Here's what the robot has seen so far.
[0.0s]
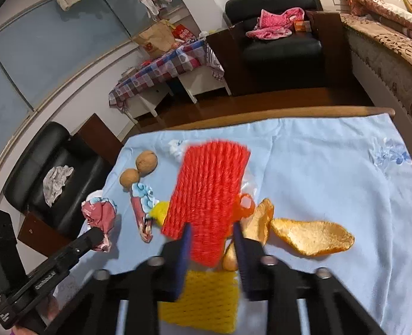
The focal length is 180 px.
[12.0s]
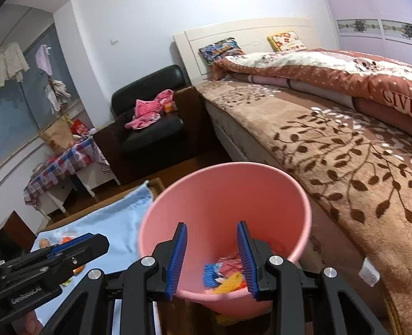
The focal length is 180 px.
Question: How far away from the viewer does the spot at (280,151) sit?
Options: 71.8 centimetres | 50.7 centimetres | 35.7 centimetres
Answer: 35.7 centimetres

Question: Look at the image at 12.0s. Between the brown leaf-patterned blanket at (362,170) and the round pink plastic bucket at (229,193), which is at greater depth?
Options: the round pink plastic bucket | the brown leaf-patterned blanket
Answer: the round pink plastic bucket

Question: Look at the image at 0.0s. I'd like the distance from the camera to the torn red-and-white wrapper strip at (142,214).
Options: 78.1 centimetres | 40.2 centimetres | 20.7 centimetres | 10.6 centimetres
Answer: 20.7 centimetres

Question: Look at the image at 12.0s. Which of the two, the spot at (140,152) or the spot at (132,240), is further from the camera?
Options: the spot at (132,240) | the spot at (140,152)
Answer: the spot at (140,152)

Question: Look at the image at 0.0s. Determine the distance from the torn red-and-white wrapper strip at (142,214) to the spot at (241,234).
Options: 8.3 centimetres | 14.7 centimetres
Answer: 14.7 centimetres

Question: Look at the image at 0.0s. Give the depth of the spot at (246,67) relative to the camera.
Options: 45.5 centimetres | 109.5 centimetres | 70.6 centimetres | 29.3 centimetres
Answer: 109.5 centimetres

